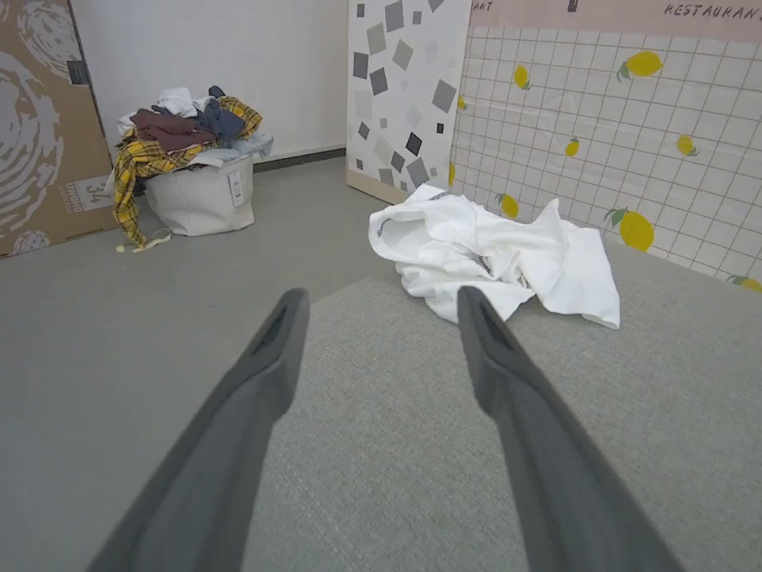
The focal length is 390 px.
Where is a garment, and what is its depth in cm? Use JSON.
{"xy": [170, 129], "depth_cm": 111.3}
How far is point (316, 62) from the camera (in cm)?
180.8
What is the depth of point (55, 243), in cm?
127.3
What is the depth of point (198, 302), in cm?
103.6
